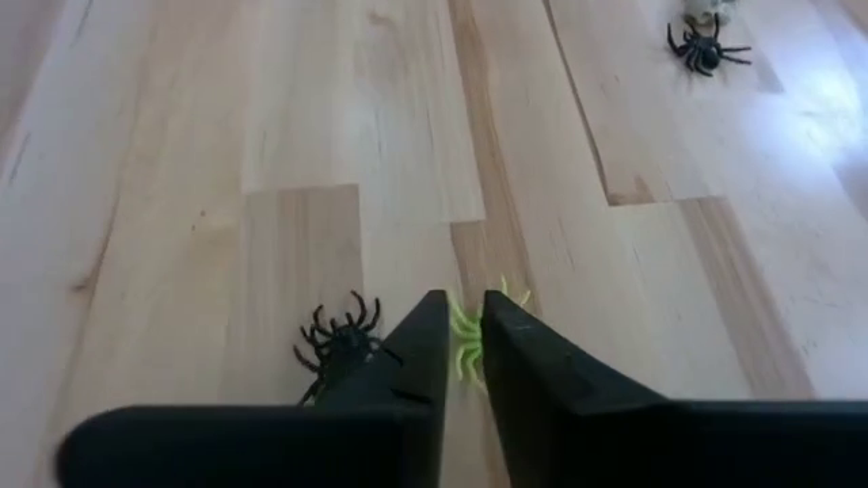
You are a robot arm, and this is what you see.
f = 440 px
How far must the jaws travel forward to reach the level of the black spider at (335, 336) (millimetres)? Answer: around 20 mm
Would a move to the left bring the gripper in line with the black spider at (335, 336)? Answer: yep
